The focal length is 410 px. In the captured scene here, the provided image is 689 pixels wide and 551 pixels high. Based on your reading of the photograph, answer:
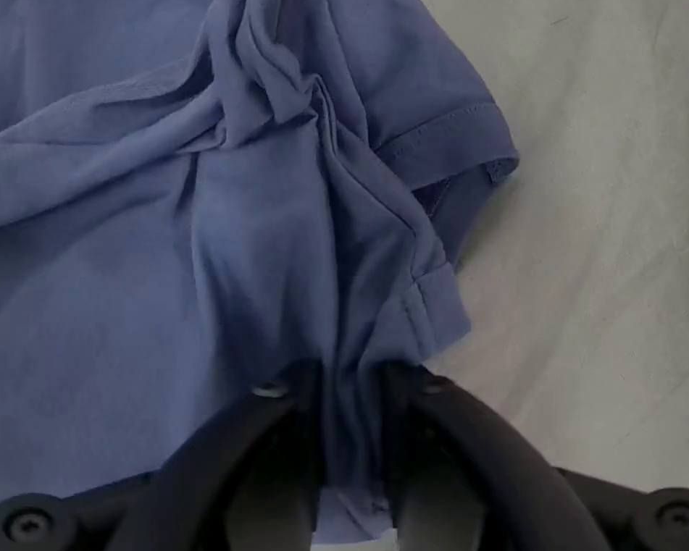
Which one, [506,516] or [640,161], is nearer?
[506,516]

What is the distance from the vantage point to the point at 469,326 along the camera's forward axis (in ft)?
0.373

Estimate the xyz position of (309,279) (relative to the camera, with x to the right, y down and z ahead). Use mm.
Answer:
(-9, 1, 111)

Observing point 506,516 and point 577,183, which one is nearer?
point 506,516

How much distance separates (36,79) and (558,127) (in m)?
0.220

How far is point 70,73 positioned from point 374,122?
0.140 m

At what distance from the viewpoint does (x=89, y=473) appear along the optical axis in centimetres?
13.2

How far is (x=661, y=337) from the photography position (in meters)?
0.108

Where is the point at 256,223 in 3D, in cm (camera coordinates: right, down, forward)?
(-2.4, -1.4, 10.9)

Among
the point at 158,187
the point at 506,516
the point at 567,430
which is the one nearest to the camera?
the point at 506,516

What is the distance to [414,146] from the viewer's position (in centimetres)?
11.6

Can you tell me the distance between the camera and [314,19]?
0.117 meters

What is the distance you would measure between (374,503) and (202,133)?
0.121m

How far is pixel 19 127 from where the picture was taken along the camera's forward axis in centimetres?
11.8

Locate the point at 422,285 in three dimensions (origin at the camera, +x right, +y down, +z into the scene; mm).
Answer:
(21, 3, 109)

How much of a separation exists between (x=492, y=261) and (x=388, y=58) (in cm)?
7.3

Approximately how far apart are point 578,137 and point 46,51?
23.2 cm

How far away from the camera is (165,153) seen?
0.122m

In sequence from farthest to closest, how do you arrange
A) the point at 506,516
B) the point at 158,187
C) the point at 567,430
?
1. the point at 158,187
2. the point at 567,430
3. the point at 506,516

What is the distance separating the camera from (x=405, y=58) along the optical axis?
4.68 inches

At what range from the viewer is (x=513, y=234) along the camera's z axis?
120 mm

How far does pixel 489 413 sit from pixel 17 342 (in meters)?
0.172
